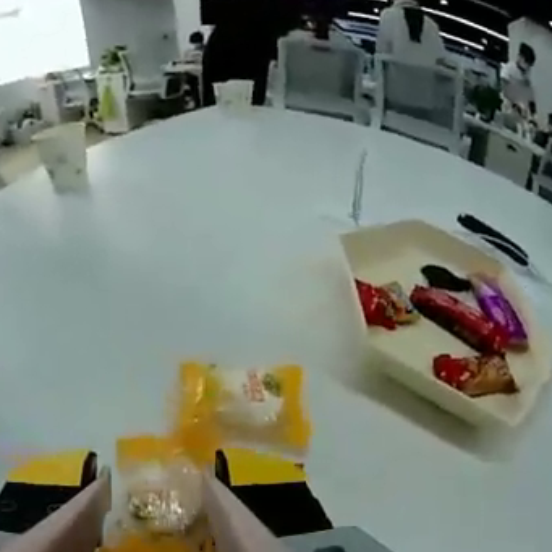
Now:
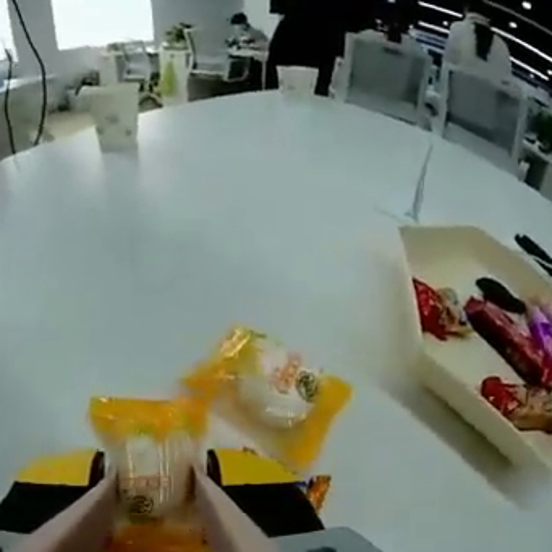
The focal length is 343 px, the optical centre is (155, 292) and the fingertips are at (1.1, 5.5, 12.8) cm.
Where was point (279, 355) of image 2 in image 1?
[240, 374]
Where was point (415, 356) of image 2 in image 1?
[365, 351]
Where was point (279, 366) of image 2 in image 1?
[245, 382]
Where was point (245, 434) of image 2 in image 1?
[232, 443]
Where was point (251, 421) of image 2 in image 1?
[239, 433]
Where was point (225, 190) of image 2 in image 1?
[178, 219]
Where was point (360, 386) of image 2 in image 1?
[321, 384]
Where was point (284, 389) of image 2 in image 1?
[259, 398]
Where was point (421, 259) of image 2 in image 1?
[363, 261]
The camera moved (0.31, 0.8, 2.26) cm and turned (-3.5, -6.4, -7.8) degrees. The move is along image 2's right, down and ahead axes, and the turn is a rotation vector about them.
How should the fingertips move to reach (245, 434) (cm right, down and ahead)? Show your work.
In image 1: (232, 443)
Lens distortion: too large to triangulate
Depth: about 13.8 cm
Right of the camera: about 3.9 cm
Down from the camera: about 6.2 cm
From the fingertips = (right, down, depth) - fingertips = (3.9, 6.2, 13.8) - (1.1, 5.5, 12.8) = (2.8, 0.7, 1.0) cm
Would the fingertips close on that exact spot? maybe
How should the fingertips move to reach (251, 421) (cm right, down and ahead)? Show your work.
In image 1: (239, 433)
Lens distortion: too large to triangulate
Depth: about 13.6 cm
Right of the camera: about 4.1 cm
Down from the camera: about 5.5 cm
From the fingertips = (right, down, depth) - fingertips = (4.1, 5.5, 13.6) - (1.1, 5.5, 12.8) = (3.0, 0.0, 0.8) cm
Would the fingertips close on that exact spot? maybe
